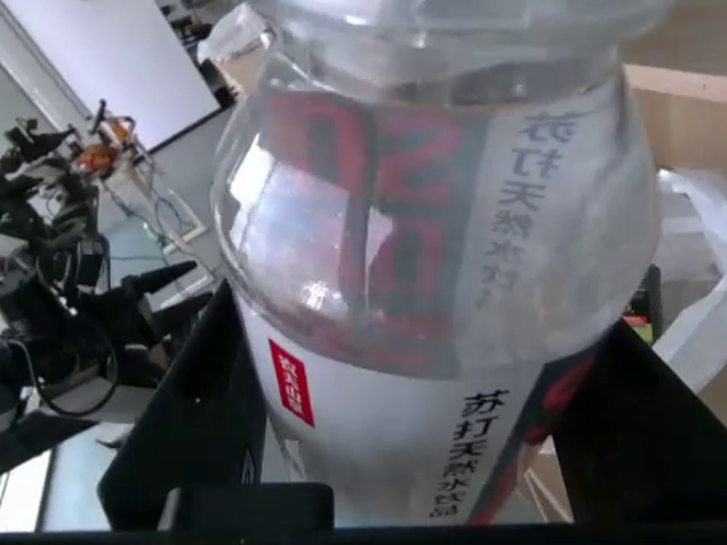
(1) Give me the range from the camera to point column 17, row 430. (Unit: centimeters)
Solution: 50.8 cm
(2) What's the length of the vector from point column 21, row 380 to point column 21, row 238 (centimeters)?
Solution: 87.3 cm
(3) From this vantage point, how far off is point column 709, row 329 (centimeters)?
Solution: 51.4 cm
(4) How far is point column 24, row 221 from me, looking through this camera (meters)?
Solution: 1.201 m
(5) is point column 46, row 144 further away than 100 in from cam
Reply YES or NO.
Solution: NO
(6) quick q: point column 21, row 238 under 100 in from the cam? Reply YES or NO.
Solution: YES
